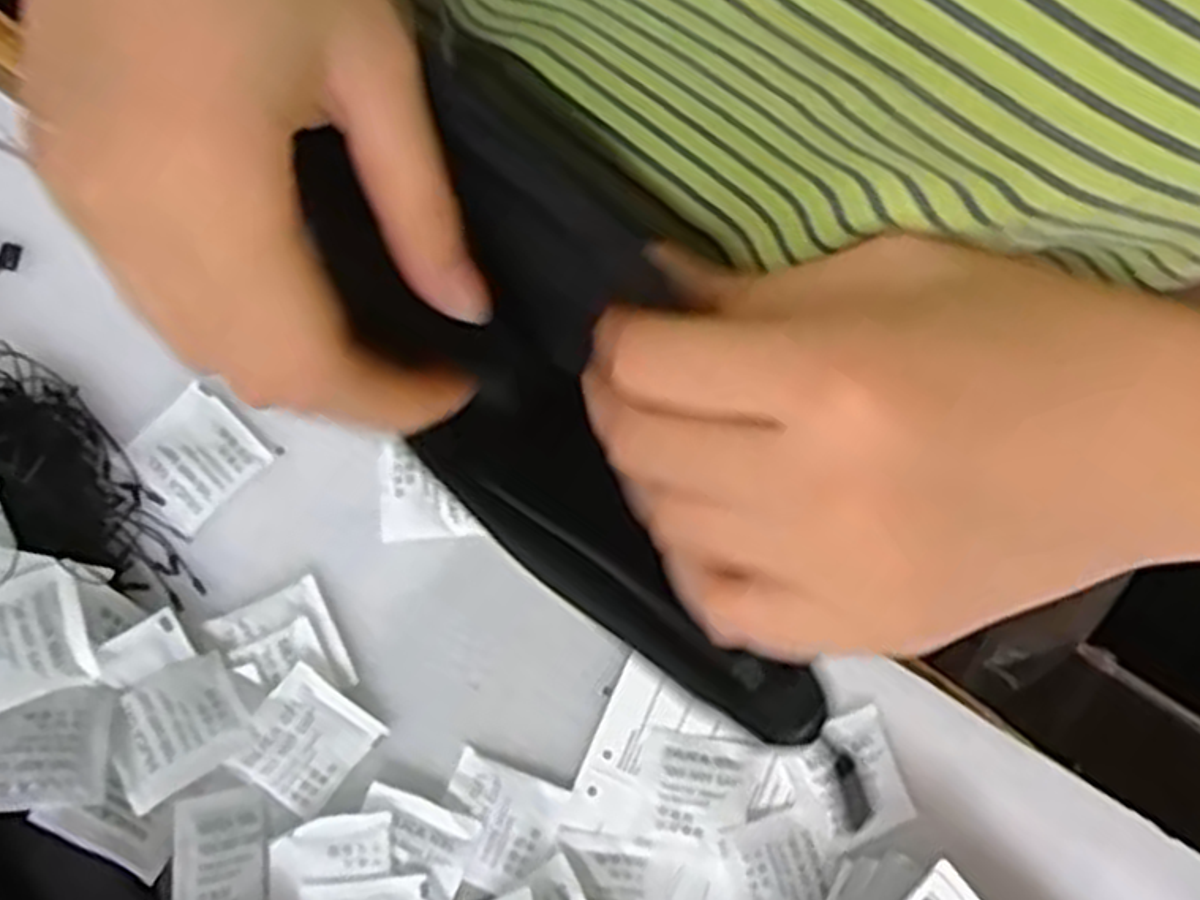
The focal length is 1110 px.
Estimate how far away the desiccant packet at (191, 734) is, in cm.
35.2
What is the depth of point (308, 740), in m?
0.37
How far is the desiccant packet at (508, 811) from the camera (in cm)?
37.6
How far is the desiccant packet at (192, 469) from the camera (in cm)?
39.0
